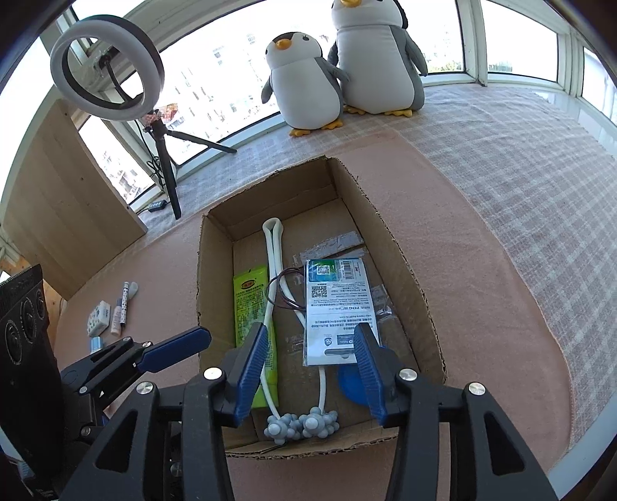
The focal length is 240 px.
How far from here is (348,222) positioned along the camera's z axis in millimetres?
262

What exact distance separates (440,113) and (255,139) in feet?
1.32

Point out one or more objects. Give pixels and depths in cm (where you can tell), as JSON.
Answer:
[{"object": "blue disc", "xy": [349, 379], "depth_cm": 16.8}, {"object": "pink mat", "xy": [481, 246], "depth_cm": 20.2}, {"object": "box", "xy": [408, 269], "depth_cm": 15.3}, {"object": "white cord", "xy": [272, 246]}]

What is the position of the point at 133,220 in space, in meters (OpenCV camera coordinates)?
(-0.388, -0.105, 0.413)

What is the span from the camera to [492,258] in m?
0.19

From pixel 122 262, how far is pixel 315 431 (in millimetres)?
546

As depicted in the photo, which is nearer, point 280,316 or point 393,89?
point 280,316

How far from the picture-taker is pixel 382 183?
11.29 inches

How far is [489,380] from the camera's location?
14.3 cm

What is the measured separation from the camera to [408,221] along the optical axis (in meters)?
0.25

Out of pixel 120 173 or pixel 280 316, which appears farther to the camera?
pixel 120 173

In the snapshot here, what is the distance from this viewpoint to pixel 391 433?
0.357 feet

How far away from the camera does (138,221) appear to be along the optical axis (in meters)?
0.42

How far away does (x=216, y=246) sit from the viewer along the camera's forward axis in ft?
0.87

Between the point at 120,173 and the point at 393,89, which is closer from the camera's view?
the point at 393,89

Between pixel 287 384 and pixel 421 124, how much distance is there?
448mm

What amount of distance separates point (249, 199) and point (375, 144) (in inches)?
8.62

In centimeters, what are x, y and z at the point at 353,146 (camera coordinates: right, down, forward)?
(7.1, -19.6, 34.5)
